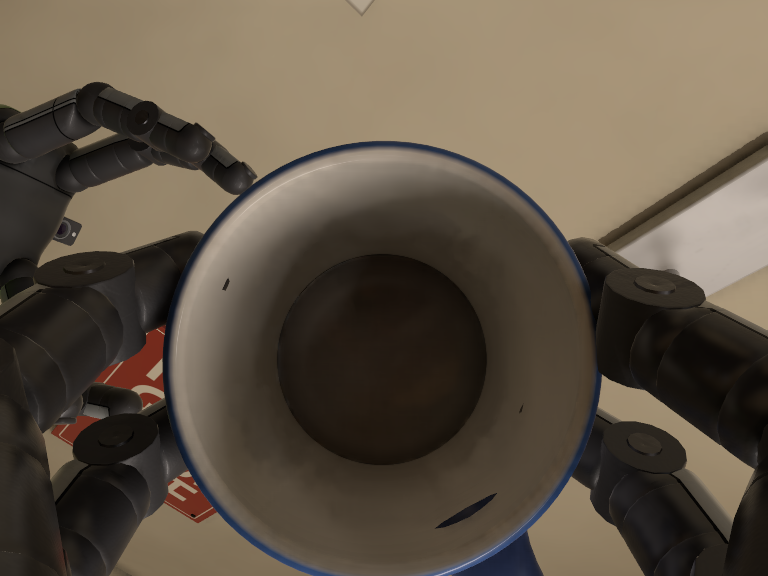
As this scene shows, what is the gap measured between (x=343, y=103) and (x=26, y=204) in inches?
11.38

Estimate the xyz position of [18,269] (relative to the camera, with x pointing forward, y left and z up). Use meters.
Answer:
(0.301, 0.184, 0.009)

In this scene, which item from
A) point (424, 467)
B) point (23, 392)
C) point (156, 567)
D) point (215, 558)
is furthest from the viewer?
point (156, 567)

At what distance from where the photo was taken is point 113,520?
0.10m

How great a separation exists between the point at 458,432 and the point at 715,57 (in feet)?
1.26

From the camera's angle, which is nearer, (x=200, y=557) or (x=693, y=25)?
(x=693, y=25)

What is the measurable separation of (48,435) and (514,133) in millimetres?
945

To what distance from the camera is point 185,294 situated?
10.8 centimetres

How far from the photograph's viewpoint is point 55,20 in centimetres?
53.5

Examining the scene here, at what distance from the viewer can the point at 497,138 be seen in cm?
50.5

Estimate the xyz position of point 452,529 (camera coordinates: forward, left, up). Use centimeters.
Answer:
(11.4, -1.3, -4.6)

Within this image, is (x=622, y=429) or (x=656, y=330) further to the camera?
(x=622, y=429)

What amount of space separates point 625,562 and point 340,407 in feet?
2.71

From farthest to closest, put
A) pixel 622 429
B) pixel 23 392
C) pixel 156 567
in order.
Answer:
pixel 156 567 → pixel 622 429 → pixel 23 392

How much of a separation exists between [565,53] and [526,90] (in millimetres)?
39

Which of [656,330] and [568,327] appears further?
[568,327]

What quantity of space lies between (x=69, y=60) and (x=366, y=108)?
0.941 feet

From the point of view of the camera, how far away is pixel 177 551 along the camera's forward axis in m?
1.20

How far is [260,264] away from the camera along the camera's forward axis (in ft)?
0.46

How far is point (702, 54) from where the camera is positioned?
16.92 inches

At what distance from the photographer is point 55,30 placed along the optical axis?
1.776ft

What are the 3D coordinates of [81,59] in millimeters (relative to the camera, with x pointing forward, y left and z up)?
(553, 280, 212)

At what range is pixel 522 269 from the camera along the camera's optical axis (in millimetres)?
130
